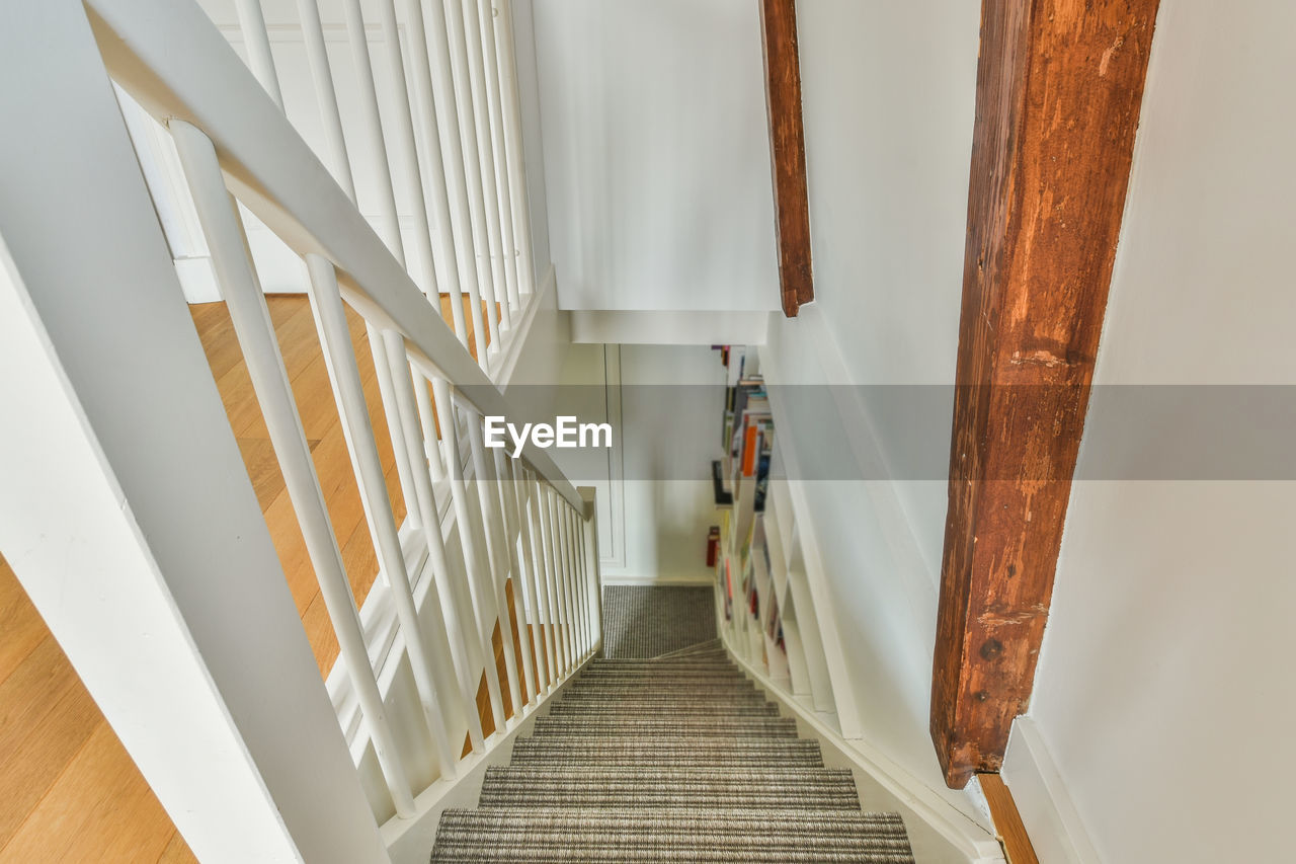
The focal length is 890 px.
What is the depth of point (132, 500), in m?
0.615
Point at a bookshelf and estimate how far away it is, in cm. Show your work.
Pixel: (763, 545)
Endpoints: (727, 345), (792, 698)
Size in pixels = sqrt((792 - 727)^2 + (698 - 345)^2) = 359 px
Real size: about 143.4 cm
Depth = focal length * real size / size in pixels = 890 * 143.4 / 359 = 355.5 cm
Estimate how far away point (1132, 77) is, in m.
0.909
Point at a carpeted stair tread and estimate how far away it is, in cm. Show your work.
Pixel: (671, 836)
Endpoints: (438, 836), (905, 836)
Size in pixels = 905 - 438 = 467 px
Real size: about 70.4 cm
Depth = focal length * real size / size in pixels = 890 * 70.4 / 467 = 134.2 cm
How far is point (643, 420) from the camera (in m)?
4.613
